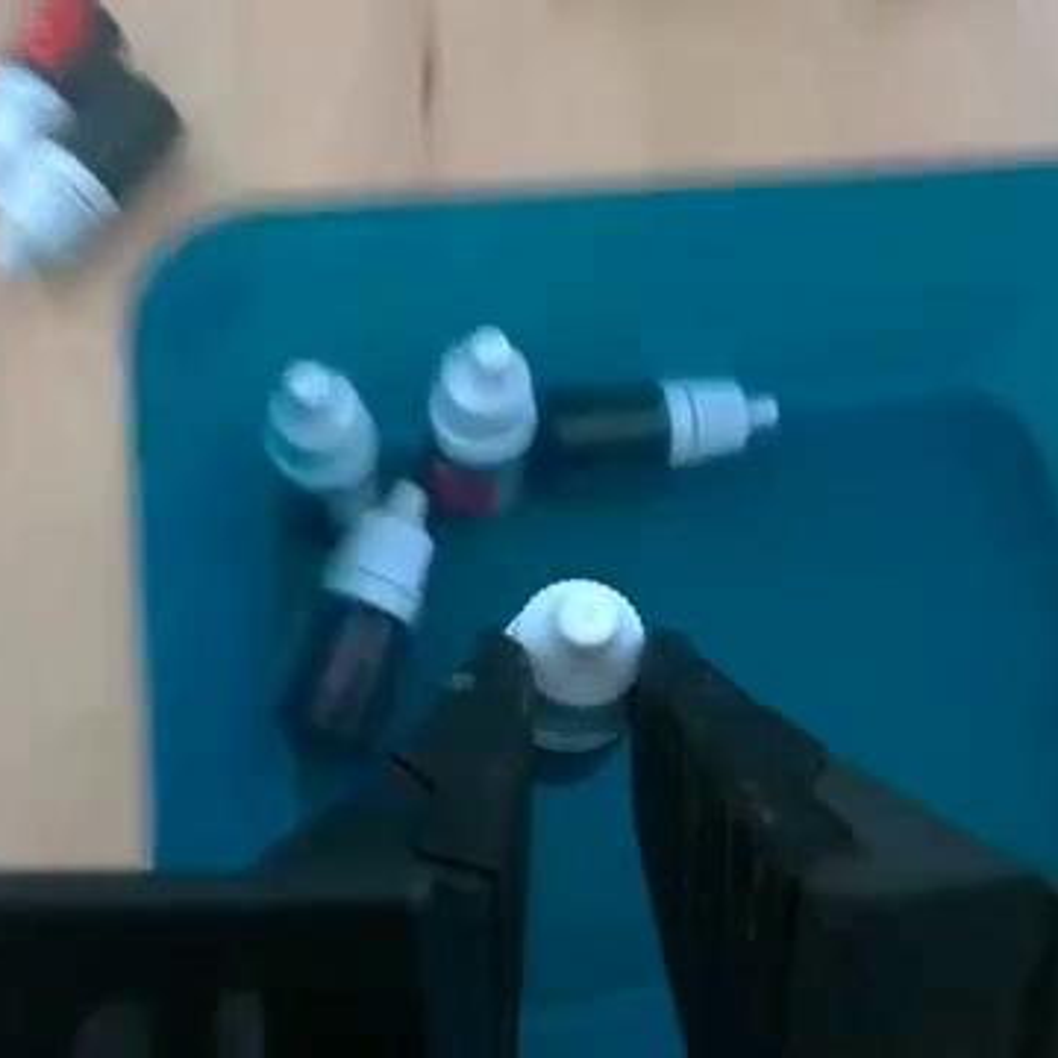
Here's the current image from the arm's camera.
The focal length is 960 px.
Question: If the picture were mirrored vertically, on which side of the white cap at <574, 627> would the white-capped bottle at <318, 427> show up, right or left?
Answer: Left

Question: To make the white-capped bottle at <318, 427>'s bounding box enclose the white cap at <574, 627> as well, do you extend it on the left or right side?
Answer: Right

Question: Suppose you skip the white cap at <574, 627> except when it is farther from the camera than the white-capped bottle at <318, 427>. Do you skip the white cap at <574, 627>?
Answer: Yes

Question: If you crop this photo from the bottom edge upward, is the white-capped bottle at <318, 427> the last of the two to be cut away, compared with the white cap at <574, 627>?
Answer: Yes

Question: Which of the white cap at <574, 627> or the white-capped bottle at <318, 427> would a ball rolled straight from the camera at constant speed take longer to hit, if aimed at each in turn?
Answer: The white-capped bottle

